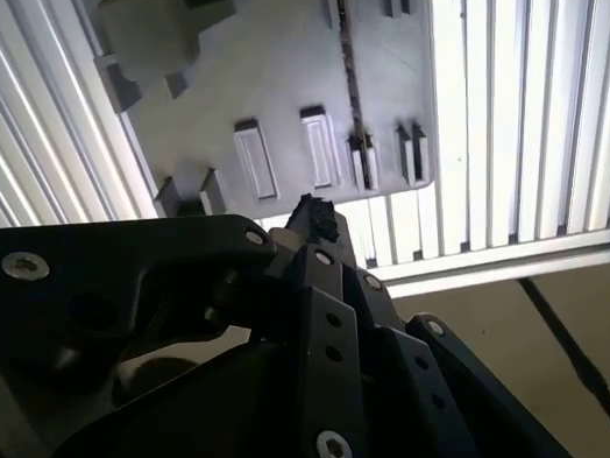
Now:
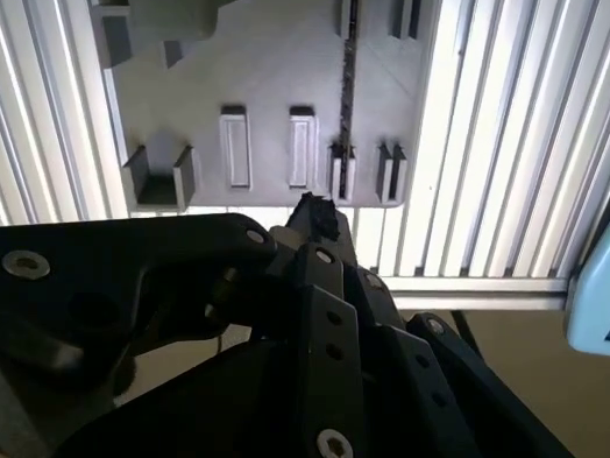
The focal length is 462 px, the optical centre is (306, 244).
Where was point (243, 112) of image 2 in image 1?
[256, 125]
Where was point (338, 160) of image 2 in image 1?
[356, 152]
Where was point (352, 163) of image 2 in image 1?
[371, 152]
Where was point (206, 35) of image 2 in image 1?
[190, 63]
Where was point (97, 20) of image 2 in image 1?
[103, 70]
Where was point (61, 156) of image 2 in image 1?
[99, 202]
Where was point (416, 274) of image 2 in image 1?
[462, 250]
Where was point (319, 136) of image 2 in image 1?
[334, 133]
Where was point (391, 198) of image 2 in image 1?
[419, 179]
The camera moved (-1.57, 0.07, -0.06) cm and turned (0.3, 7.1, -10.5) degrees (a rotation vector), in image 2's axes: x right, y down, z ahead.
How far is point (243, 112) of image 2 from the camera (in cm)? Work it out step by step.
Same point in image 1: (256, 125)
Lens distortion: small
Without the rotation = (256, 125) rotated by (-0.3, -7.1, 10.5) degrees = (220, 113)
Disparity in x = 220 - 243 = -23 px
Pixels from centre = 220 - 306 = -86 px
Depth = (focal length · move right - pixels from centre · move ahead) / disparity = (462 · (-1.57) - (-86) · (-0.06)) / (-23) = (-725.34 - 5.16) / (-23) = -730.5 / (-23) = 31.8 cm
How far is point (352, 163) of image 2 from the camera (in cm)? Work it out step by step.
Same point in image 1: (371, 152)
Lens distortion: small
Without the rotation = (371, 152) rotated by (-0.3, -7.1, 10.5) degrees = (329, 164)
Disparity in x = 329 - 352 = -23 px
Pixels from centre = 329 - 306 = 23 px
Depth = (focal length · move right - pixels from centre · move ahead) / disparity = (462 · (-1.57) - 23 · (-0.06)) / (-23) = (-725.34 - (-1.38)) / (-23) = -723.96 / (-23) = 31.5 cm
